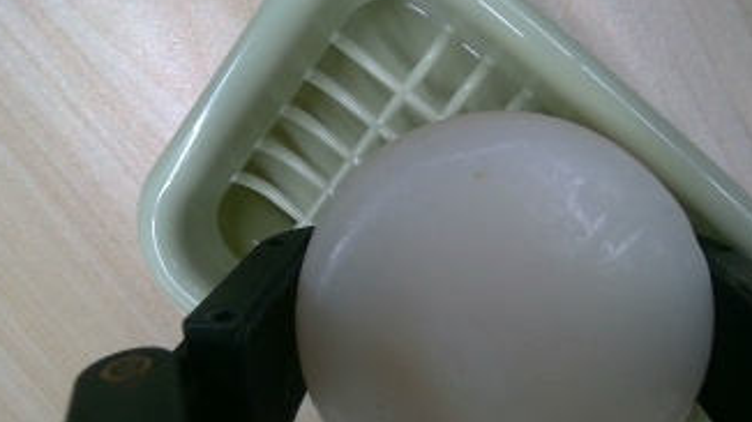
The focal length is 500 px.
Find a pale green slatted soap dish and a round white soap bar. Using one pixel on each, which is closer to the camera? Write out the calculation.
Pale green slatted soap dish: pixel (395, 42), depth ≈ 11.0 cm
Round white soap bar: pixel (506, 291), depth ≈ 7.1 cm
Compare the depths: 7.1 < 11.0
Closer: round white soap bar
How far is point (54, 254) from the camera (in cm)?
12.7
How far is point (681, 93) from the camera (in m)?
0.112
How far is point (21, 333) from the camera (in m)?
0.133
